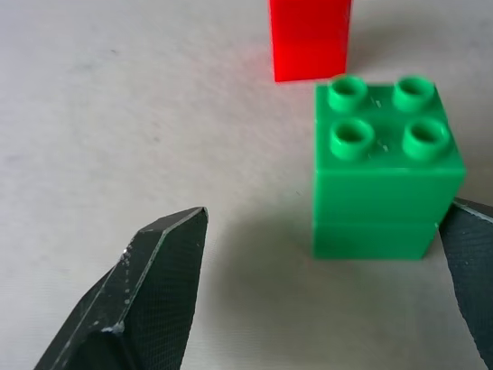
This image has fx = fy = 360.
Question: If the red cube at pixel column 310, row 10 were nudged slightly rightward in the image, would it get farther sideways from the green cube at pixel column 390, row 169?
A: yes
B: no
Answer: B

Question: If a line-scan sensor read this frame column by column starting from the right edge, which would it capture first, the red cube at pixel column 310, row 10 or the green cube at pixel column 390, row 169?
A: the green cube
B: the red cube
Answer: A

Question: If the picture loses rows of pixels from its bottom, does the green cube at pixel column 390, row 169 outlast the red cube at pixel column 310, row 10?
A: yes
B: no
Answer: B

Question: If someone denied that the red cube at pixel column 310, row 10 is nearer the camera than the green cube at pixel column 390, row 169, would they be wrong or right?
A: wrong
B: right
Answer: B

